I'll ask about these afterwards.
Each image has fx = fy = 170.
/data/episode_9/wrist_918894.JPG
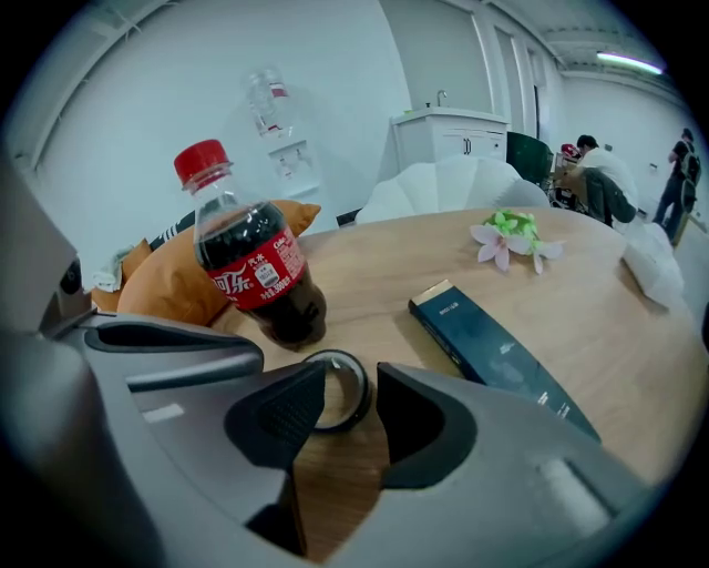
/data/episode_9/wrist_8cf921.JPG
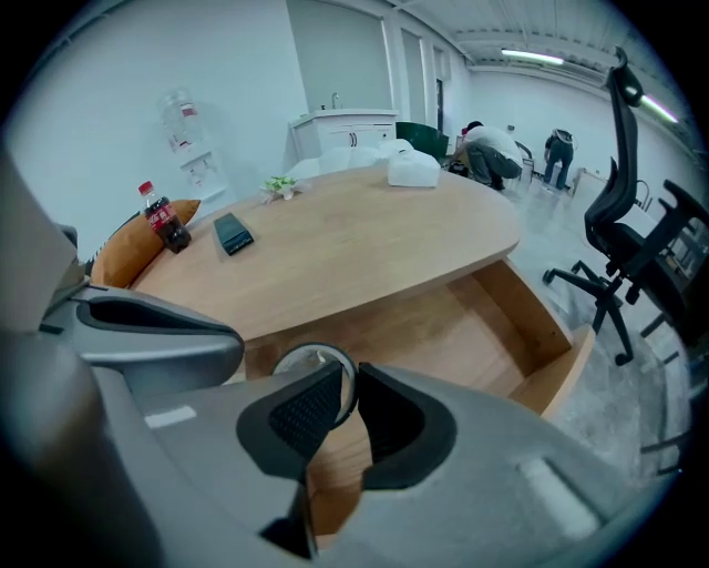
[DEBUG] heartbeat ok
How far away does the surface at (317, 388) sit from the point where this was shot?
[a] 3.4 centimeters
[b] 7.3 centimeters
[b] 7.3 centimeters
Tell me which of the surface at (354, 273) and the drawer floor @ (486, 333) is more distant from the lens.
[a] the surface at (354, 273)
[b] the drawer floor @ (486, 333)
[b] the drawer floor @ (486, 333)
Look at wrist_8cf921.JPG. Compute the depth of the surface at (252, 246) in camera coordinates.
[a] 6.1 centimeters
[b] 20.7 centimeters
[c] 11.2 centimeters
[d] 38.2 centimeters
[b] 20.7 centimeters
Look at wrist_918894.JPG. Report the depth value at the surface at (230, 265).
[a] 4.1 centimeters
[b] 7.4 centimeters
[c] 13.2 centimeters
[b] 7.4 centimeters
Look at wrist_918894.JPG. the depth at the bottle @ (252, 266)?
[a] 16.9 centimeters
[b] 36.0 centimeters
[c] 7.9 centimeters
[c] 7.9 centimeters
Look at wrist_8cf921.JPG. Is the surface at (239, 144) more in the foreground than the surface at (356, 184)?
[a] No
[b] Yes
[a] No
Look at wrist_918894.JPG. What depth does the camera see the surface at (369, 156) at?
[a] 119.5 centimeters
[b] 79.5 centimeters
[a] 119.5 centimeters
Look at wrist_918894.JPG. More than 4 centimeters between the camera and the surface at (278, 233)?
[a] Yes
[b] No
[a] Yes
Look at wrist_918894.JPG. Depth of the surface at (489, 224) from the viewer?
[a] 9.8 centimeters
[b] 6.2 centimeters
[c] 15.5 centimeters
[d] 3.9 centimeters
[c] 15.5 centimeters
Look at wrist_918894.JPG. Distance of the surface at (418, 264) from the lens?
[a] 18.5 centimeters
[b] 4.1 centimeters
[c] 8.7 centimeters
[a] 18.5 centimeters
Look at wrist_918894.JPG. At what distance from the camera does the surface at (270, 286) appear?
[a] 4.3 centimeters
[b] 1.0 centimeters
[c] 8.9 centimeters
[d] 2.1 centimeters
[c] 8.9 centimeters
